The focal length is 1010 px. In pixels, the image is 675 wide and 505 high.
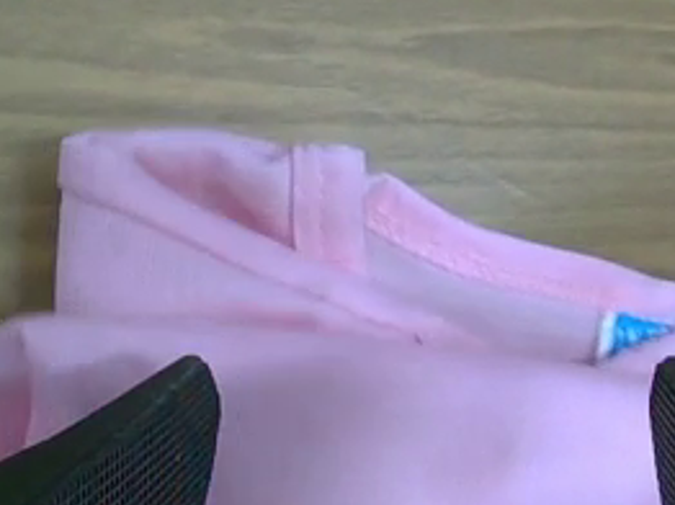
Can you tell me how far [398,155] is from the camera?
0.222 meters

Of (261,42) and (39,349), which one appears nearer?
(39,349)

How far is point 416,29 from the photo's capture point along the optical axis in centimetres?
22.5

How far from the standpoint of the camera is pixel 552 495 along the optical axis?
0.653ft

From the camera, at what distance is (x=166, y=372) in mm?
141

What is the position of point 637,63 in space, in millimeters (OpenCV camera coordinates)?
(77, -48, 250)

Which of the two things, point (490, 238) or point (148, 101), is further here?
point (490, 238)

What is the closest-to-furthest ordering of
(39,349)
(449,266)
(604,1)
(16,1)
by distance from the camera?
(39,349) → (16,1) → (449,266) → (604,1)

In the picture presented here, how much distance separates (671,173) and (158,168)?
0.138 meters

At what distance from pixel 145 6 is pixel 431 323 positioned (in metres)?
0.085

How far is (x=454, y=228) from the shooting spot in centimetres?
22.4

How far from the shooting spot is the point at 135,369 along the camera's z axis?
167mm

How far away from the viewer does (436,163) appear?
22.6 centimetres

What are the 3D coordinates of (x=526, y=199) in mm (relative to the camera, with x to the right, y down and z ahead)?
(45, -13, 236)

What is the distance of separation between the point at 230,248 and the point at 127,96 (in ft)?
0.126

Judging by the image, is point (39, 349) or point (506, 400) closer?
point (39, 349)

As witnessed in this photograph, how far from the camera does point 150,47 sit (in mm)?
202

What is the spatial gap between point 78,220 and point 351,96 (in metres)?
0.068

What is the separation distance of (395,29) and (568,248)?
2.64 inches

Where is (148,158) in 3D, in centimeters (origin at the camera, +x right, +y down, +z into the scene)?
(-3.3, -1.7, 18.3)

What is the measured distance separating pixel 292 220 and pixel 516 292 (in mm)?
65

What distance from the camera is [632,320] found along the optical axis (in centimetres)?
24.1

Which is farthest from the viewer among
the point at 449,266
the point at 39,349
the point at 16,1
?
the point at 449,266
